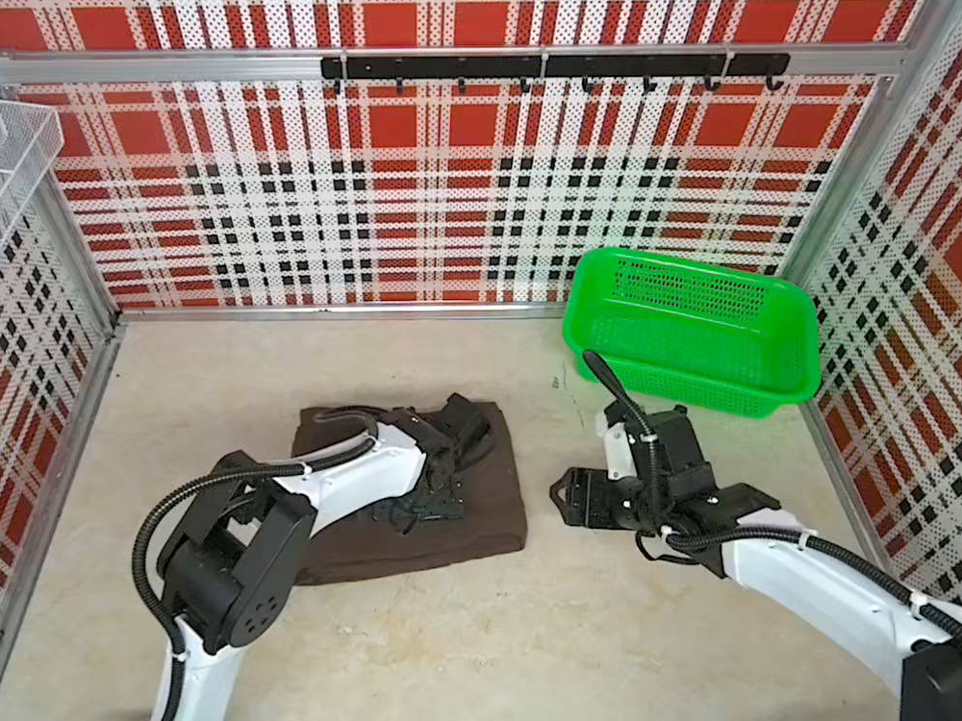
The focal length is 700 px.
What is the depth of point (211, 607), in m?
0.539
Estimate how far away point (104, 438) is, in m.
1.093
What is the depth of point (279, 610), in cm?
57.6
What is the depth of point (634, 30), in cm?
91.3
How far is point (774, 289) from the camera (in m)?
1.156
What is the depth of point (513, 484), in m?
0.987
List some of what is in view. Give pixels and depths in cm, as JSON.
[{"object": "green plastic basket", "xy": [724, 336], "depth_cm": 119.5}, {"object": "black hook rail", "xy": [460, 67], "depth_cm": 90.8}]
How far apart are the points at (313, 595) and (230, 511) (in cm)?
39.2
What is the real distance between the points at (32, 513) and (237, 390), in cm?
34.9
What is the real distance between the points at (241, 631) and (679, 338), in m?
0.919
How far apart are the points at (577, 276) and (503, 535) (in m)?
0.483
